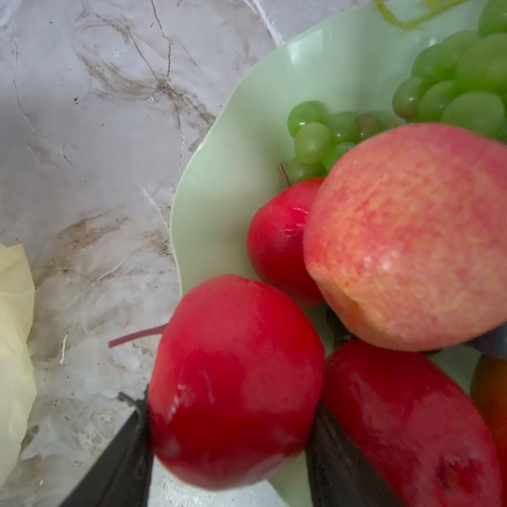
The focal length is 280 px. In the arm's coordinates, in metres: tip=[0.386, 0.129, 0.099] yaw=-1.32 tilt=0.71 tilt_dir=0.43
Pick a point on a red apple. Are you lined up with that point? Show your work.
Red apple: pixel (232, 381)
Spot straight below the gripper: (233, 414)
Gap right in the image ≈ 0.003 m
Gap up in the image ≈ 0.014 m
Image right, in the arm's axes = (cos(yaw), sin(yaw)) = (cos(-1.32), sin(-1.32)) = (0.248, -0.969)
Image up, in the arm's axes = (-sin(yaw), cos(yaw)) = (0.969, 0.248)
Move = gap right × image right + gap up × image up = 0.003 × (0.248, -0.969) + 0.014 × (0.969, 0.248) = (0.014, 0.001) m
Goal = tip + move = (0.386, 0.129) + (0.014, 0.001) = (0.400, 0.130) m
Distance to move = √(0.014² + 0.001²) = 0.014 m
Lined up (within 0.02 m)? 0.014 < 0.02, so yes
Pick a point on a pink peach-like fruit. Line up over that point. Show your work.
Pink peach-like fruit: pixel (424, 237)
Spot straight below the gripper: (233, 414)
Gap right in the image ≈ 0.050 m
Gap up in the image ≈ 0.046 m
Image right, in the arm's axes = (cos(yaw), sin(yaw)) = (cos(-1.32), sin(-1.32)) = (0.248, -0.969)
Image up, in the arm's axes = (-sin(yaw), cos(yaw)) = (0.969, 0.248)
Move = gap right × image right + gap up × image up = 0.050 × (0.248, -0.969) + 0.046 × (0.969, 0.248) = (0.057, -0.037) m
Goal = tip + move = (0.386, 0.129) + (0.057, -0.037) = (0.443, 0.092) m
Distance to move = √(0.057² + (-0.037)²) = 0.068 m
Lined up before the move (within 0.02 m)? 0.068 ≥ 0.02, so no
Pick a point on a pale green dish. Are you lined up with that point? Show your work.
Pale green dish: pixel (227, 145)
Spot straight below the gripper: (233, 414)
Gap right in the image ≈ -0.007 m
Gap up in the image ≈ 0.107 m
Image right, in the arm's axes = (cos(yaw), sin(yaw)) = (cos(-1.32), sin(-1.32)) = (0.248, -0.969)
Image up, in the arm's axes = (-sin(yaw), cos(yaw)) = (0.969, 0.248)
Move = gap right × image right + gap up × image up = -0.007 × (0.248, -0.969) + 0.107 × (0.969, 0.248) = (0.102, 0.033) m
Goal = tip + move = (0.386, 0.129) + (0.102, 0.033) = (0.488, 0.162) m
Distance to move = √(0.102² + 0.033²) = 0.107 m
Lined up (within 0.02 m)? 0.107 ≥ 0.02, so no
